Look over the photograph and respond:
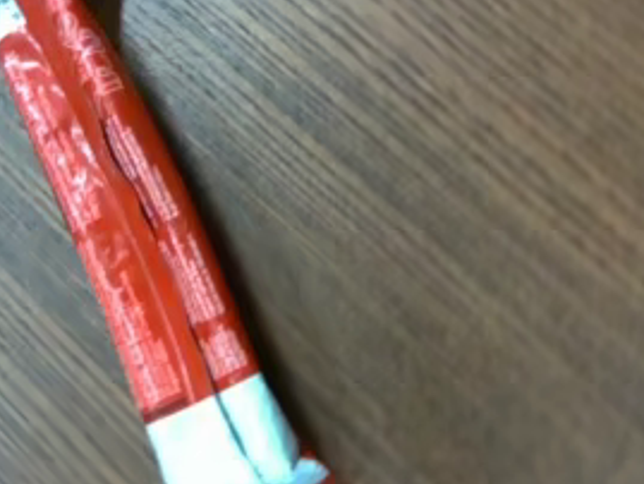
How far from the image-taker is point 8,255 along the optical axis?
0.167 metres

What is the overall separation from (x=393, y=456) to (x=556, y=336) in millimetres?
39

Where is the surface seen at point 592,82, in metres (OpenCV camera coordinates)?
(0.054, -0.032, 0.153)

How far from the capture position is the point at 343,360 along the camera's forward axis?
6.12 inches

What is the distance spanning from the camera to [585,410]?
0.148 meters

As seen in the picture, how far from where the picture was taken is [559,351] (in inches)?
5.89

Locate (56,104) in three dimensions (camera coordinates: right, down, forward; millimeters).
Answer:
(-53, -28, 154)

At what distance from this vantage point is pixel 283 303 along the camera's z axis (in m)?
0.158

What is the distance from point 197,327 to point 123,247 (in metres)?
0.022

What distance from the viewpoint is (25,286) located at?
0.166 m

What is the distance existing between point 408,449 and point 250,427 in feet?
0.105

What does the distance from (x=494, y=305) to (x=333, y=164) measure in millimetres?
43

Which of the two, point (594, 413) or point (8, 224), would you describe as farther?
point (8, 224)

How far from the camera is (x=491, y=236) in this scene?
0.502 ft

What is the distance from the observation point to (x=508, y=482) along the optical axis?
149 millimetres

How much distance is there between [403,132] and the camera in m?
0.157

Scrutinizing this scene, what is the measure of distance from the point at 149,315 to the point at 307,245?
0.034 metres

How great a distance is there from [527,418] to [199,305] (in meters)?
0.066

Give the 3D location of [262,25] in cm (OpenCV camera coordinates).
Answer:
(-1.3, -4.6, 16.4)

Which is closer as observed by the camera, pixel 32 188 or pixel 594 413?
pixel 594 413
